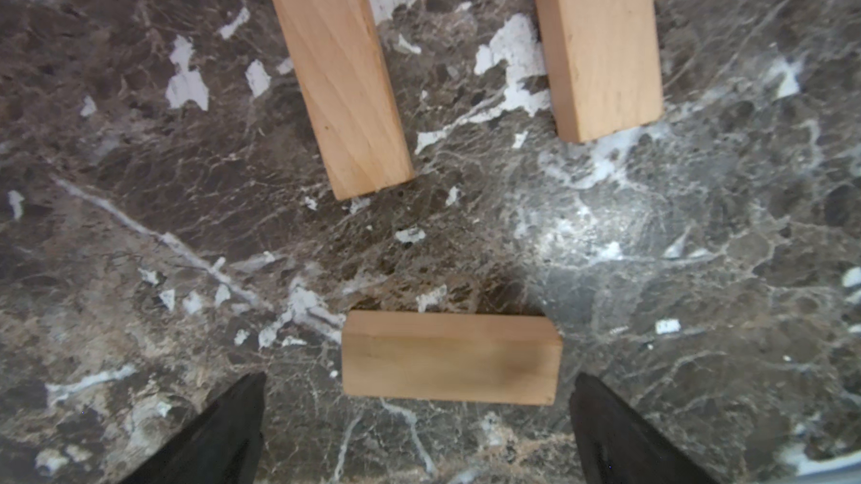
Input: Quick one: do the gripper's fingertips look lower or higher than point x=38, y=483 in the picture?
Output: higher
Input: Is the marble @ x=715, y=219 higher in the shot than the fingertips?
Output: yep
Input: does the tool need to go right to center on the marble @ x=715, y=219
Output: yep
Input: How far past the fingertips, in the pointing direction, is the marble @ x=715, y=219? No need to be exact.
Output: ~0.04 m
